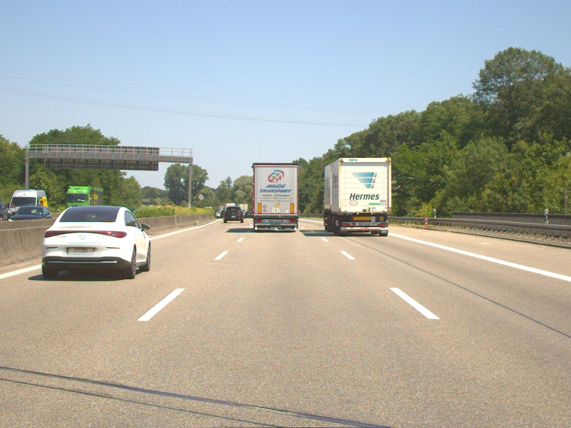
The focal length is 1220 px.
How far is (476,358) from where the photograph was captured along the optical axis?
1268 centimetres

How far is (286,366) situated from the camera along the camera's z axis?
11983 mm

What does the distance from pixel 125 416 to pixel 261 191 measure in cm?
5841

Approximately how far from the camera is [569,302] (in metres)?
20.2

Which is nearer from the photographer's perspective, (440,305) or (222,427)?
(222,427)

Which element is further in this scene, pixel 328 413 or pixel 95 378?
pixel 95 378

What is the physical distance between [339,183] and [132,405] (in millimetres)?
57705

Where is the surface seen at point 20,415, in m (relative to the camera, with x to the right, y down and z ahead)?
(-1.98, 1.50, 9.15)

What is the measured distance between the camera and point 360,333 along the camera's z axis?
15212 millimetres

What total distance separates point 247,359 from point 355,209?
45853 millimetres

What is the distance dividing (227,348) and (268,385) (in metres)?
2.91

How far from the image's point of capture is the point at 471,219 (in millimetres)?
76953

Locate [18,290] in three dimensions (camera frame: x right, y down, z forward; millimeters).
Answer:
(-4942, 1400, 22608)

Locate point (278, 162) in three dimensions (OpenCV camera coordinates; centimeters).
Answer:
(-36, -282, 6729)

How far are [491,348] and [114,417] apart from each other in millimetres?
5726

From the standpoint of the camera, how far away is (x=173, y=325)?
53.1 feet

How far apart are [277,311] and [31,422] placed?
372 inches

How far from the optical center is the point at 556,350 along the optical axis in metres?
13.3

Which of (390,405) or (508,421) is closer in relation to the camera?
(508,421)

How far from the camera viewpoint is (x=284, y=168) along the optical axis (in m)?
67.1

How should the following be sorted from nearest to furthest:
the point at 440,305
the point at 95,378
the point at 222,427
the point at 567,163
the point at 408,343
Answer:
the point at 222,427, the point at 95,378, the point at 408,343, the point at 440,305, the point at 567,163

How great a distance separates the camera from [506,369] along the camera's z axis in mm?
11894

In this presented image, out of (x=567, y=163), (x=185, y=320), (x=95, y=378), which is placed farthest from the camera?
(x=567, y=163)
